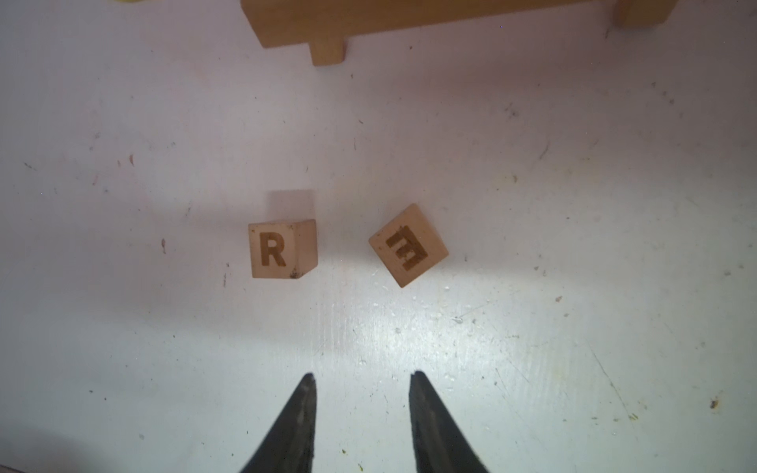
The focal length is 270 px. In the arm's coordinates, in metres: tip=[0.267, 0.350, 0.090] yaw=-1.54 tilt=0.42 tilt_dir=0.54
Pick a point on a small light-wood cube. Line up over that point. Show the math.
Small light-wood cube: at (408, 247)
Where the gripper would land: (395, 307)
Gap right in the picture ≈ 0.009 m
Gap up in the picture ≈ 0.042 m
Picture right, in the arm's axes = (cos(yaw), sin(yaw)) = (cos(-1.54), sin(-1.54)) = (0.031, -1.000)
Picture up, in the arm's axes = (-sin(yaw), cos(yaw)) = (1.000, 0.031)
Move = gap right × picture right + gap up × picture up = 0.009 × (0.031, -1.000) + 0.042 × (1.000, 0.031) = (0.042, -0.008) m
Goal = tip + move = (0.267, 0.350) + (0.042, -0.008) = (0.309, 0.342) m
Length of the move = √(0.042² + (-0.008)²) = 0.043 m
Lined up before moving (within 0.02 m)? 0.043 ≥ 0.02, so no
